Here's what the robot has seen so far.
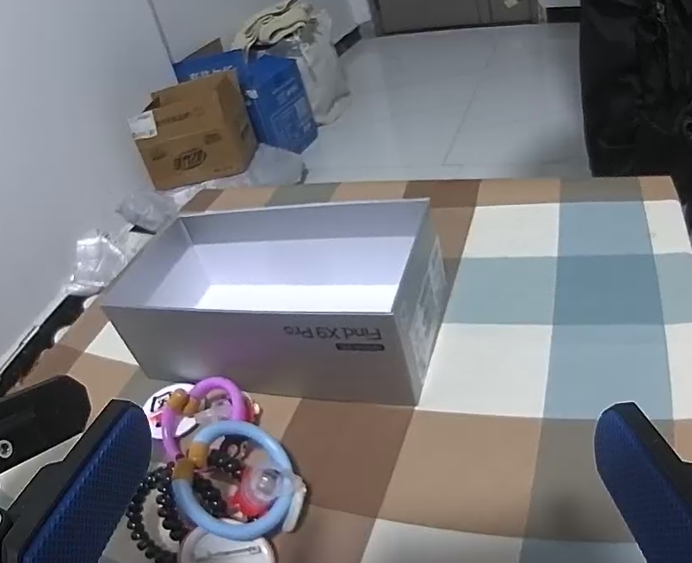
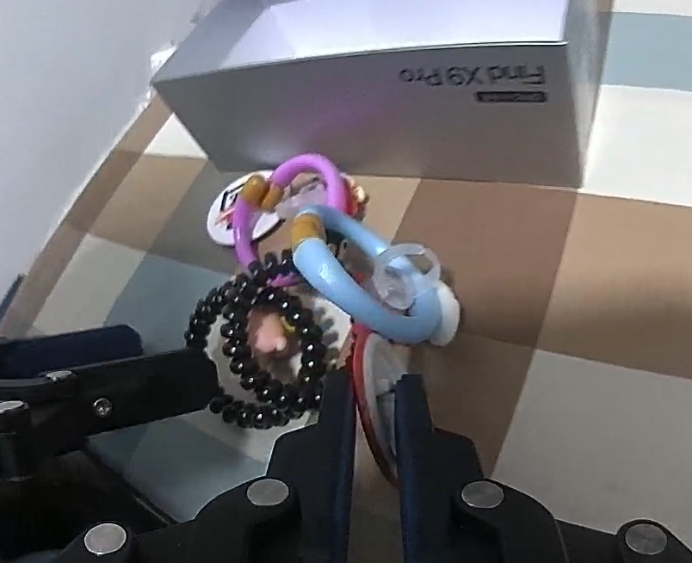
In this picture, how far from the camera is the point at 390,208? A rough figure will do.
approximately 203 mm
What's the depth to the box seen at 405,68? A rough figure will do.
approximately 159 mm
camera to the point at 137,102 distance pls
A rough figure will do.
approximately 1087 mm
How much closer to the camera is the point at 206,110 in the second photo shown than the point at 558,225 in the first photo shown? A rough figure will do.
122 mm
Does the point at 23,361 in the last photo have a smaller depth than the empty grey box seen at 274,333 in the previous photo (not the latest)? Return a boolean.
true
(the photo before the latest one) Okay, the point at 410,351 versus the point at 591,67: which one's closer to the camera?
the point at 410,351
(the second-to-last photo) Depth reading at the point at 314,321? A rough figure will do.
approximately 242 mm
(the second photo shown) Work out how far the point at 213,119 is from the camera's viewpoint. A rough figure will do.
approximately 225 mm
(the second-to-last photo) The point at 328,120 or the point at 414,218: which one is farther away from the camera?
the point at 328,120
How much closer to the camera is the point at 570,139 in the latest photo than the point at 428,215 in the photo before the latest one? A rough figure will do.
133 mm
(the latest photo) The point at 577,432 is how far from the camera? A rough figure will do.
approximately 132 mm
